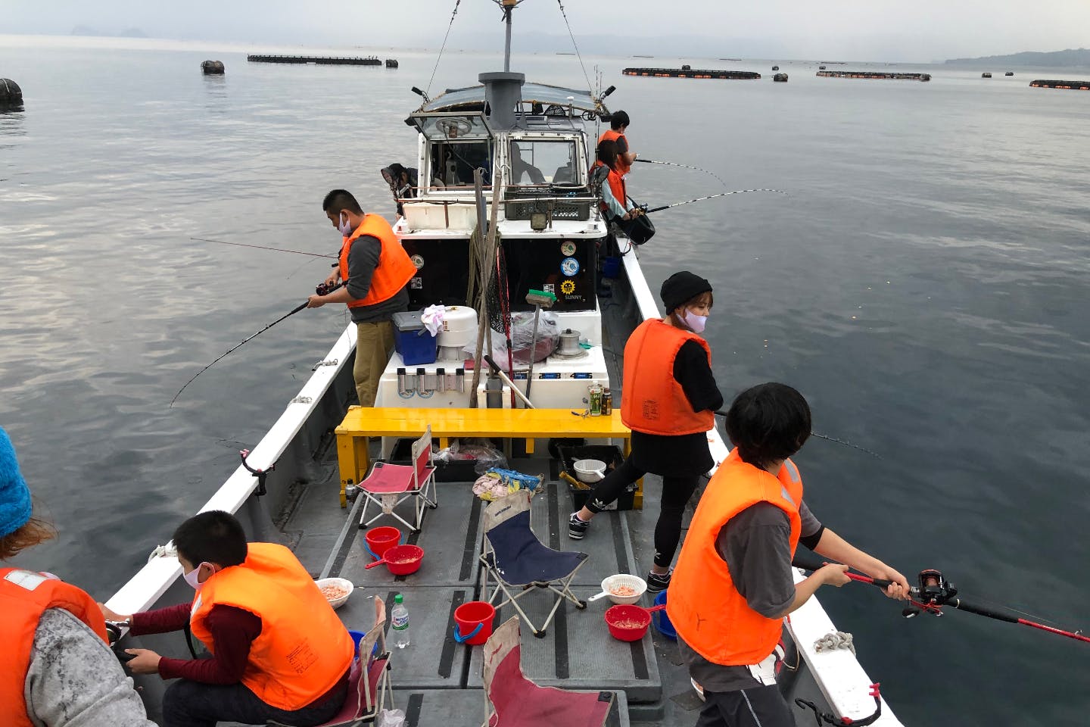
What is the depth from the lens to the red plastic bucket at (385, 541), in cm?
489.5
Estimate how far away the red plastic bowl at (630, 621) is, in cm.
416.4
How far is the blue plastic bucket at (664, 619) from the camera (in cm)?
430.5
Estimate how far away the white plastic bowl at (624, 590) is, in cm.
443.8
